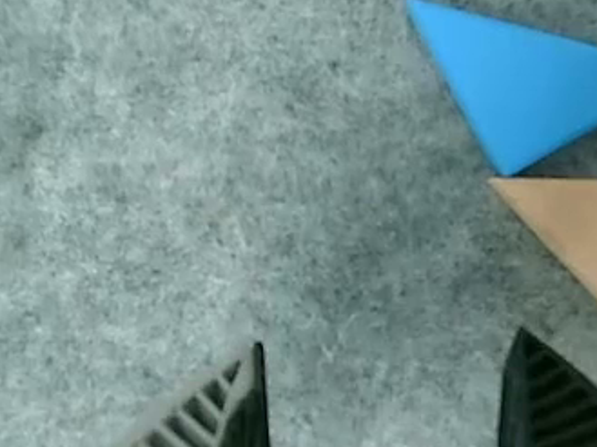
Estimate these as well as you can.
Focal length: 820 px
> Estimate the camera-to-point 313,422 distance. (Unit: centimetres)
about 14.8 cm
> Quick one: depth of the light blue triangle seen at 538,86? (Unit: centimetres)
about 13.5 cm
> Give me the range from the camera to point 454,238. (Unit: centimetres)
about 14.5 cm
